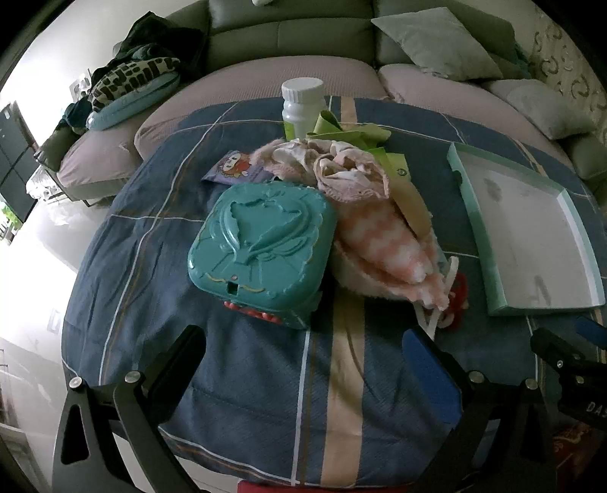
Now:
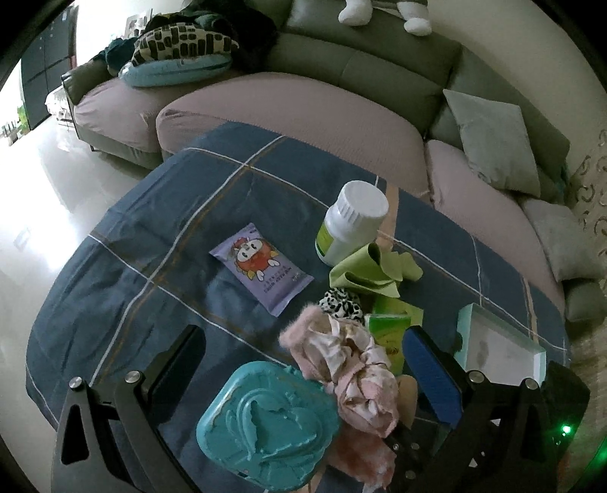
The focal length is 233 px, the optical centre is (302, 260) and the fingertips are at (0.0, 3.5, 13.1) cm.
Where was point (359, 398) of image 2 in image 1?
[335, 166]
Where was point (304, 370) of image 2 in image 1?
[278, 173]
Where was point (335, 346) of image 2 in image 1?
[301, 149]
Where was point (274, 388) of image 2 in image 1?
[250, 190]
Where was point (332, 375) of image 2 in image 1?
[302, 163]
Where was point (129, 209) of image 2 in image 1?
[130, 186]
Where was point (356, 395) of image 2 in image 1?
[330, 163]
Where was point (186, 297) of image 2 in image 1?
[188, 215]
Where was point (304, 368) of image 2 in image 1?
[278, 171]
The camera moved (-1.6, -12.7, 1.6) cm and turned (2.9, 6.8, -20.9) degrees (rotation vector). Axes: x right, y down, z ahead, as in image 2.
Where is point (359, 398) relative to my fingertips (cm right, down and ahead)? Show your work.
Same point in image 1: (335, 166)
Lens distortion: too large to triangulate
Depth ≈ 12.3 cm
Right of the camera ≈ 3.5 cm
Down from the camera ≈ 8.5 cm
From the fingertips = (right, down, depth) − fingertips = (3.5, 8.5, 12.3) − (0.0, 3.5, 13.1) = (3.5, 5.0, -0.8) cm
Between the fingers? no
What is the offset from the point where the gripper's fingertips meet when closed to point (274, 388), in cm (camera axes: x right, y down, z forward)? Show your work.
Same point in image 1: (250, 190)
Lens distortion: too large to triangulate
Depth ≈ 12.5 cm
Right of the camera ≈ -1.7 cm
Down from the camera ≈ 7.7 cm
From the fingertips = (right, down, depth) − fingertips = (-1.7, 7.7, 12.5) − (0.0, 3.5, 13.1) = (-1.7, 4.2, -0.6) cm
Between the fingers? no
